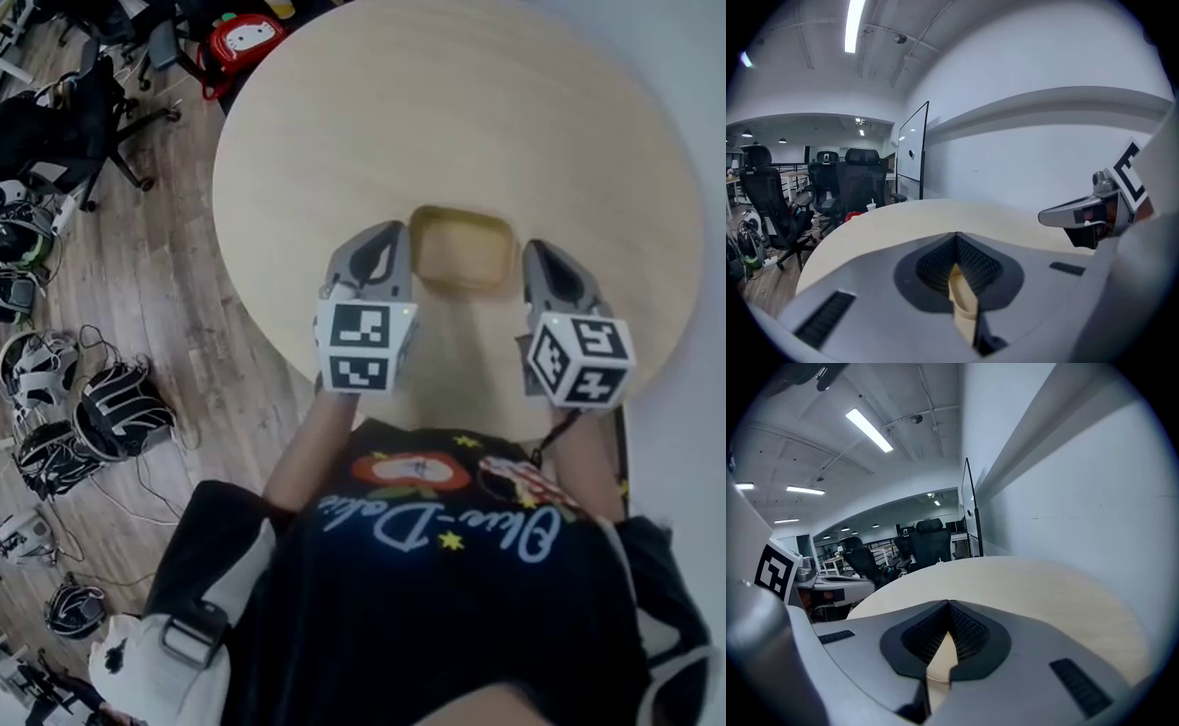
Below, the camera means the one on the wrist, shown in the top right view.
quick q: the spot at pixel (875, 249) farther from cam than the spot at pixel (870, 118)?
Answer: No.
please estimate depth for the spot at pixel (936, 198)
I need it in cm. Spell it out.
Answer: One hundred forty-six centimetres.
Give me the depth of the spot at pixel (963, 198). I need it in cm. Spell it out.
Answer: One hundred eight centimetres.
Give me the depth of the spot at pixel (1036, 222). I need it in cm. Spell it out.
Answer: Forty-six centimetres.
